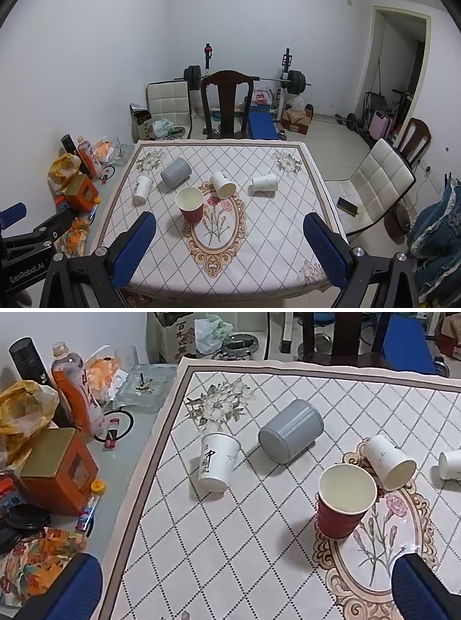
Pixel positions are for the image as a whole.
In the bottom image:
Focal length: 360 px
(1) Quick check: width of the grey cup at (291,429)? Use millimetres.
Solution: 80 mm
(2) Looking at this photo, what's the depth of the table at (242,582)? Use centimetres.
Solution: 53.1 cm
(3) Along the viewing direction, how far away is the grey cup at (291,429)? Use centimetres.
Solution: 63.6 cm
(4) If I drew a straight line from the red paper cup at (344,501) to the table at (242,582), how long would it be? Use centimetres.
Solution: 19.7 cm
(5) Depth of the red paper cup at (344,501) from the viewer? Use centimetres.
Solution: 49.9 cm
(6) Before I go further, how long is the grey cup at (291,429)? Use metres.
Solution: 0.124 m
